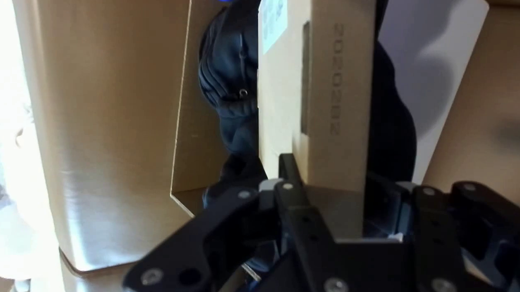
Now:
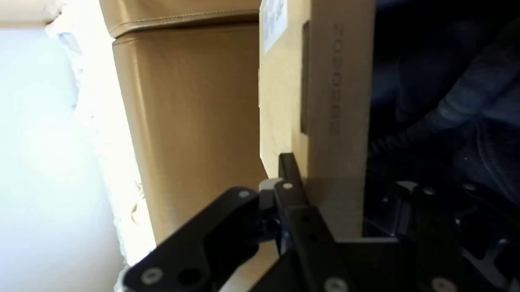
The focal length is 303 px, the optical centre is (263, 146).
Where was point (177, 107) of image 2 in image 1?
[79, 28]
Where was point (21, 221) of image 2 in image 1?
out of view
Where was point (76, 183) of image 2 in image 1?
out of view
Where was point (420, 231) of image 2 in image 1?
on the gripper
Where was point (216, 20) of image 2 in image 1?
out of view
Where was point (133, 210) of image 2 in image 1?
[18, 134]
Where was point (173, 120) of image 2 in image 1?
[74, 41]
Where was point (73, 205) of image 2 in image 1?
out of view
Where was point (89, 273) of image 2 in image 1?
out of view
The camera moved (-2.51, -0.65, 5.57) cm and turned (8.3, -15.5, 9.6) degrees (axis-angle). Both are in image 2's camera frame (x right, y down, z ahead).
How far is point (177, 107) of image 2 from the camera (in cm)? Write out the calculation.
In image 1: (79, 28)
Lens distortion: small
Corrected for the turn = (79, 28) rotated by (-8.3, 15.5, -9.6) degrees = (171, 107)
Parallax in x = 171 − 177 = -6 px, too small to triangulate
Depth by eye ≈ 44.9 cm
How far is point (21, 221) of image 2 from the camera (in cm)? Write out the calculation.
In image 1: out of view, so can't triangulate
Depth by eye ≈ 169.2 cm
